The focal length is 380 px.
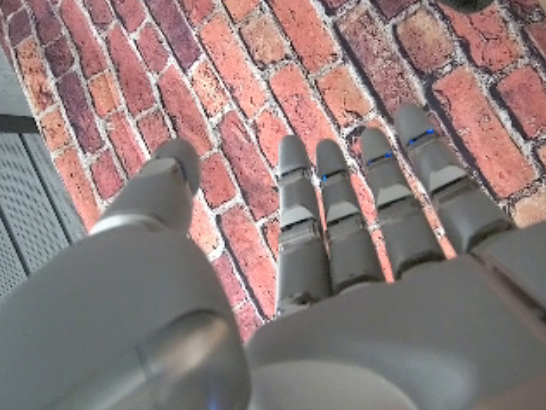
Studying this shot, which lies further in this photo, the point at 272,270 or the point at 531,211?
the point at 272,270

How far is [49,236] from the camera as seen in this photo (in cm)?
155.4

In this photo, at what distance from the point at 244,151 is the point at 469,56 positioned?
0.380 meters

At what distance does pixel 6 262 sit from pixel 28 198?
0.878 ft

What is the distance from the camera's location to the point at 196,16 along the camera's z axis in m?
0.706

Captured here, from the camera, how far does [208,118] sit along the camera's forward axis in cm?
71.0

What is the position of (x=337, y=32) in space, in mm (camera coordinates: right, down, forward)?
(104, -250, 591)

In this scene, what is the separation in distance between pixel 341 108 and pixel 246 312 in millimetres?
356

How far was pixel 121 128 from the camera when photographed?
2.581 ft

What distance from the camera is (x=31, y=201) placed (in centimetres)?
156.2

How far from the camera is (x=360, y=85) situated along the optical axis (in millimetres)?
579

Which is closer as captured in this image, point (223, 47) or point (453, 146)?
point (453, 146)

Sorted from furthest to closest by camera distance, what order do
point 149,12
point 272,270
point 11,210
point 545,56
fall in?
point 11,210, point 149,12, point 272,270, point 545,56

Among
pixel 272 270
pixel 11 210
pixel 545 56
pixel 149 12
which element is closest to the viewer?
pixel 545 56

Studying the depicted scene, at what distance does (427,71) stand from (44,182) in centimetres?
160.0

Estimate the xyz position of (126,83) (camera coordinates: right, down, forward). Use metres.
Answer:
(-0.288, -0.223, 0.789)

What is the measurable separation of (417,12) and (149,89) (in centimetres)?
50.5

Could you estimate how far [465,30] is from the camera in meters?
0.520

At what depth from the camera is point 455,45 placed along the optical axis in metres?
0.526

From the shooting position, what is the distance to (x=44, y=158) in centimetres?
170.5

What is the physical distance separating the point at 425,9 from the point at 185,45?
0.425 metres

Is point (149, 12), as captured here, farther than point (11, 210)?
No

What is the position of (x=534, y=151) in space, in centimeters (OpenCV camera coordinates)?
(36.0, -6.8, 49.7)
